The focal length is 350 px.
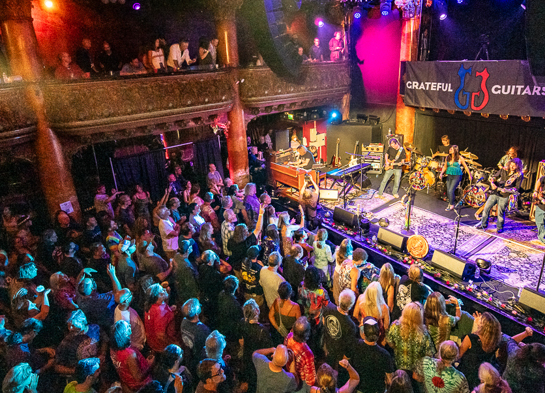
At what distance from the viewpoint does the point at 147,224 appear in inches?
262

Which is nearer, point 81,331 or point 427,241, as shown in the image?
point 81,331

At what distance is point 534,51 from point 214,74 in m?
7.05

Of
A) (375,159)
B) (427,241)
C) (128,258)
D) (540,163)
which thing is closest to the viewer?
(128,258)

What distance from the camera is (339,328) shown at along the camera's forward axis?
366cm

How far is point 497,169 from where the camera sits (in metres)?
9.39

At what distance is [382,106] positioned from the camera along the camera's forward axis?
43.5ft

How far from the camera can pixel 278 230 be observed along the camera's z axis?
18.7 feet

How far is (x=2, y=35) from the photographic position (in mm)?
6696

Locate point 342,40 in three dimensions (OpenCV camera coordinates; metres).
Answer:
(2.58, -5.82, 12.57)

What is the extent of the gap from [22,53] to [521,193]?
12.5 metres

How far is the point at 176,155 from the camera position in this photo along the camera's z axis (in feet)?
36.4

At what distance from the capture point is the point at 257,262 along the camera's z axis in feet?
17.1

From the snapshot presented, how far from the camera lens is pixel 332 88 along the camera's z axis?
12.2 meters

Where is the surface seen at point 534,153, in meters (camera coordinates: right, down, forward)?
(7.23, -1.23, 9.83)

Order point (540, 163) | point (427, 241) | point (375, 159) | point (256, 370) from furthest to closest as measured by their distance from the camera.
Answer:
point (375, 159)
point (540, 163)
point (427, 241)
point (256, 370)

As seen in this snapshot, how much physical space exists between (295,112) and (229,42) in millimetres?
4351

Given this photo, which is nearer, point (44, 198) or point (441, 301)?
point (441, 301)

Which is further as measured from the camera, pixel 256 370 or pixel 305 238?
pixel 305 238

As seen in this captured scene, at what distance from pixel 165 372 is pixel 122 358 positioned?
1.64 ft

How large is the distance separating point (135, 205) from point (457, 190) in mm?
8373

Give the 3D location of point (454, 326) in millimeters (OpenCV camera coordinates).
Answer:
(1970, 1394, 3981)

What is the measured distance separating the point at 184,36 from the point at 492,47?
30.5 ft
